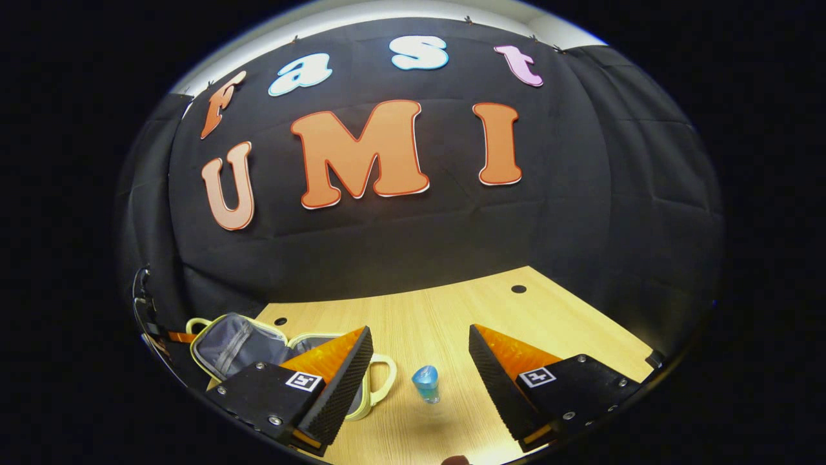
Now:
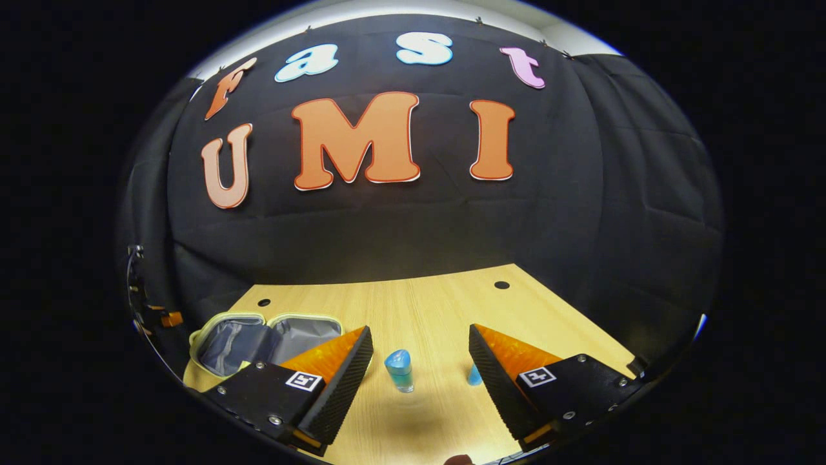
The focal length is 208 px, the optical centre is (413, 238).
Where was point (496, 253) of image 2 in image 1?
[511, 257]
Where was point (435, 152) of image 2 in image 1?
[442, 161]
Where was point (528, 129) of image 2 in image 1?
[532, 129]
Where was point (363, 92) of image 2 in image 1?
[363, 102]
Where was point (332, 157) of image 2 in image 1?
[337, 173]
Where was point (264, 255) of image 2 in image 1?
[276, 274]
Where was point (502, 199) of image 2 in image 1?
[513, 203]
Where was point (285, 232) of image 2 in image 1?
[296, 250]
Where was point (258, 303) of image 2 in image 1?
[274, 322]
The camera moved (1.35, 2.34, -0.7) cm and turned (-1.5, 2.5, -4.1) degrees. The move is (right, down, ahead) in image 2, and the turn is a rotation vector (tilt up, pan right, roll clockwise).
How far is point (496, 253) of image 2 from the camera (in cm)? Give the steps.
Match in image 1: (511, 257)
Lens distortion: too large to triangulate
Depth ≈ 74.5 cm
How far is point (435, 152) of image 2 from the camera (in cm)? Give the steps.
Match in image 1: (442, 161)
Lens distortion: too large to triangulate
Depth ≈ 55.2 cm
